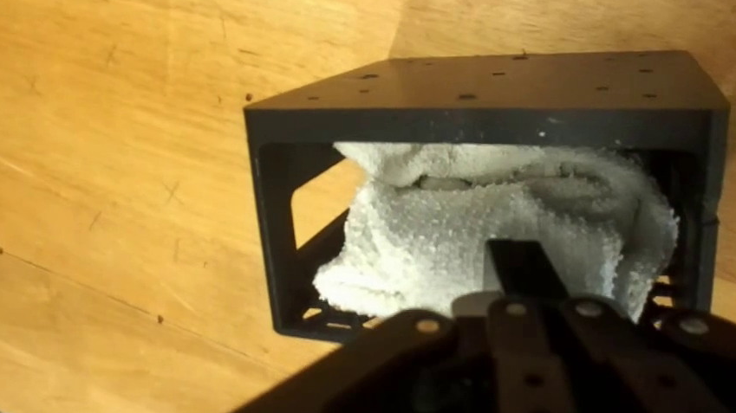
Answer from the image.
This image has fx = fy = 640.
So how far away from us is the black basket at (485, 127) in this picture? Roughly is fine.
Roughly 17 cm
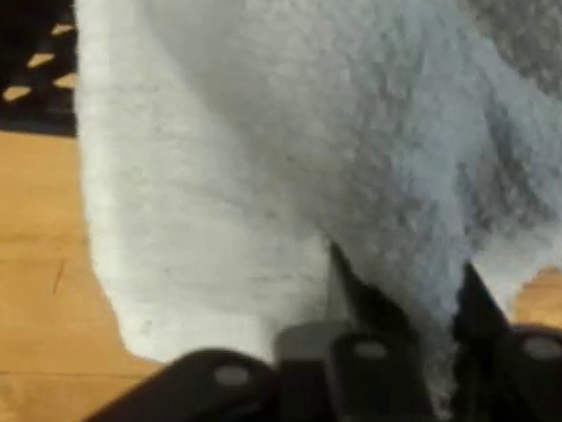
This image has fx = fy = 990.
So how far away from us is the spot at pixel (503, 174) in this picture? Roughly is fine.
Roughly 14 cm
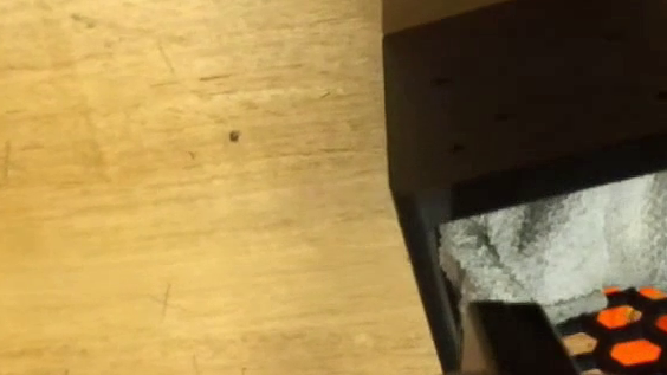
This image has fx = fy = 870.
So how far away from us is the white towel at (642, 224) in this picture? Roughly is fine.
Roughly 24 cm
